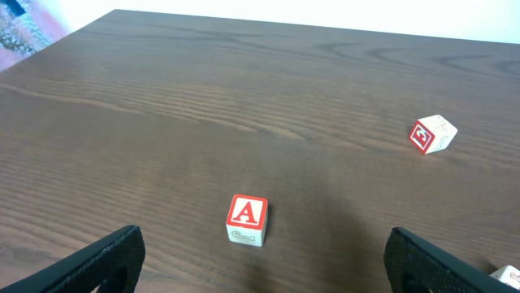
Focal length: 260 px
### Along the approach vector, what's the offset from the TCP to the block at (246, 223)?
9.3 centimeters

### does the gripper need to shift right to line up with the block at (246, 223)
no

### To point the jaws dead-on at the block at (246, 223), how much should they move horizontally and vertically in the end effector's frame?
left: 1.2 centimeters, down: 7.7 centimeters

